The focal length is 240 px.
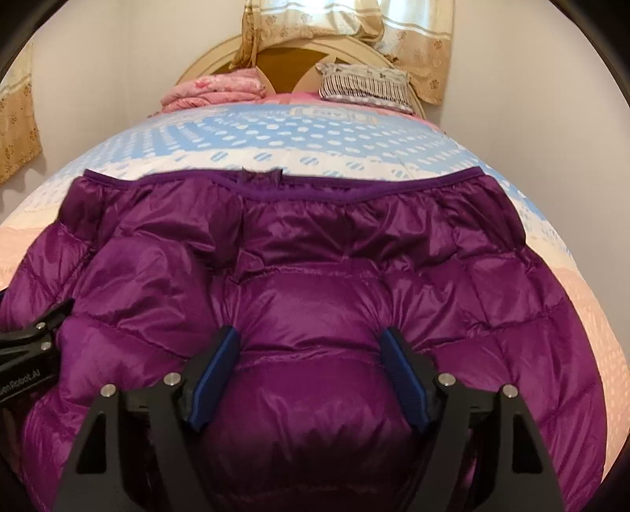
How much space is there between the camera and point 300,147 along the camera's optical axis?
41.4cm

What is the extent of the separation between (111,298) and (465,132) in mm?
2097

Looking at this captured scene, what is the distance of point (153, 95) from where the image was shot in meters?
1.250

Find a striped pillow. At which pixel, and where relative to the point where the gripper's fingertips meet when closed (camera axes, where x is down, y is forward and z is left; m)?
(364,89), offset (-1.054, 0.945, -0.326)

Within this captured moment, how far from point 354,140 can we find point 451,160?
25.5 cm

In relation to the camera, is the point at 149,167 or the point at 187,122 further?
the point at 187,122

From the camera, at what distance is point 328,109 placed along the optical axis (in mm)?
814

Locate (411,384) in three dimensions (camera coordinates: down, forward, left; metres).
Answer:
(0.040, 0.070, -0.035)

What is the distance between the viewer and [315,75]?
1.211 m

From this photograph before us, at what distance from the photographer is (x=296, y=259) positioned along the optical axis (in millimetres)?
146

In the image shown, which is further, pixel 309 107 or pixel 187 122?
pixel 309 107

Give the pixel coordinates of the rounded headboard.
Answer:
(291, 55)

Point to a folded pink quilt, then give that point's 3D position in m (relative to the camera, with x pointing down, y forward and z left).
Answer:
[215,89], at (-0.925, 0.931, 0.480)

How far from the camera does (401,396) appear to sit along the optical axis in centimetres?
7.6

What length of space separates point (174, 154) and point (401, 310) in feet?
1.623

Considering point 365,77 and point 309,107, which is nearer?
point 309,107

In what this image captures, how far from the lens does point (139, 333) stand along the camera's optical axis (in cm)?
9.6

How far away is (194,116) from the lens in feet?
2.378

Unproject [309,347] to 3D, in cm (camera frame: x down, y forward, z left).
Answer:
(3.6, 10.3, -0.1)

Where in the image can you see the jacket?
[315, 256]

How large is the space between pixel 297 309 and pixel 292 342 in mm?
18
